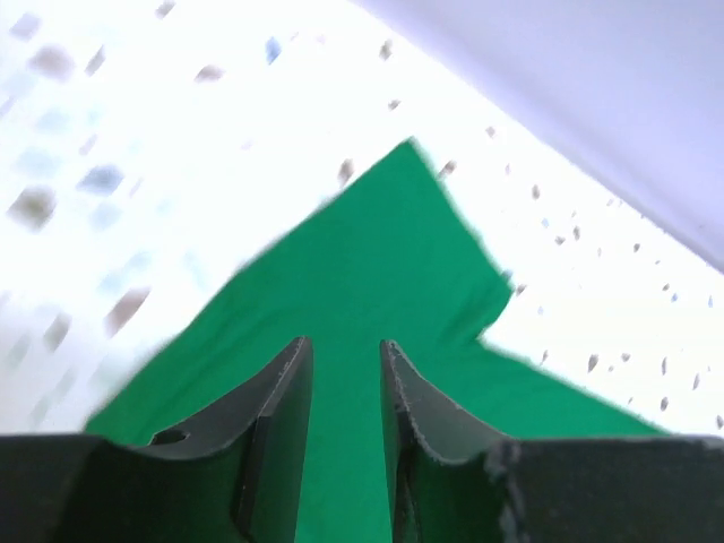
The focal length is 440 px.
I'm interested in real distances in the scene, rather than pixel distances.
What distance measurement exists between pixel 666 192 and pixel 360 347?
43.6cm

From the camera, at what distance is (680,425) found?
52.6cm

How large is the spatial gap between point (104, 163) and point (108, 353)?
0.372 feet

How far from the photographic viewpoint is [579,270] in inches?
18.28

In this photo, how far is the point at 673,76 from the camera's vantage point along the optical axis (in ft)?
1.20

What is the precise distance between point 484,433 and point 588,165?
1.623 feet

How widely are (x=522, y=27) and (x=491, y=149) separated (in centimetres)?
10.4

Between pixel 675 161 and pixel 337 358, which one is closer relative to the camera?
pixel 337 358

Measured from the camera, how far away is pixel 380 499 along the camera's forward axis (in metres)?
0.33

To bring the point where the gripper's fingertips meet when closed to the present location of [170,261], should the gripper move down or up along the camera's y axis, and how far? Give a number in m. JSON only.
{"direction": "up", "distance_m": 0.033}

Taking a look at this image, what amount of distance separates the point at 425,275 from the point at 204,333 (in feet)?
0.58

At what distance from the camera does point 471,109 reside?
0.41m

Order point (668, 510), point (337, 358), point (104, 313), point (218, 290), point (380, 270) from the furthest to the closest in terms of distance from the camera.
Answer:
point (380, 270), point (337, 358), point (218, 290), point (104, 313), point (668, 510)

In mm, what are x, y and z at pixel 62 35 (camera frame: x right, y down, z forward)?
(-182, -142, 259)

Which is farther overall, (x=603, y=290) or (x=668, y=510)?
(x=603, y=290)

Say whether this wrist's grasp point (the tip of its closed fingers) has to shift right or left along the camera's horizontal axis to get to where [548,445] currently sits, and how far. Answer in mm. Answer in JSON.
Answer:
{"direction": "right", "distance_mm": 22}

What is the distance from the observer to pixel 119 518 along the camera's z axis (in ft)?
0.12

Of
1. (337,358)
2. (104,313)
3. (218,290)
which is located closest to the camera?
(104,313)

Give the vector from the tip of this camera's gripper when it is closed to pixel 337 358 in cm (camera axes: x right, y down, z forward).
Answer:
(-1.5, 3.6, 17.2)

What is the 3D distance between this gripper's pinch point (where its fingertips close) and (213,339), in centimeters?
16.2

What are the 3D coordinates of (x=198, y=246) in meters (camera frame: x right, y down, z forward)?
(-0.110, -0.019, 0.284)

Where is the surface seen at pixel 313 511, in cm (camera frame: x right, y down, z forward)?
(-3.8, 16.2, 30.0)

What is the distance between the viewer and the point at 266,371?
110 millimetres

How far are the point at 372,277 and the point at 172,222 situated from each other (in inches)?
5.76

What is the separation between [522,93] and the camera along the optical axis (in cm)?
42.7

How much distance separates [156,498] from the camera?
4.4cm

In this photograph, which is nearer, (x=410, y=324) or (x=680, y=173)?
(x=410, y=324)
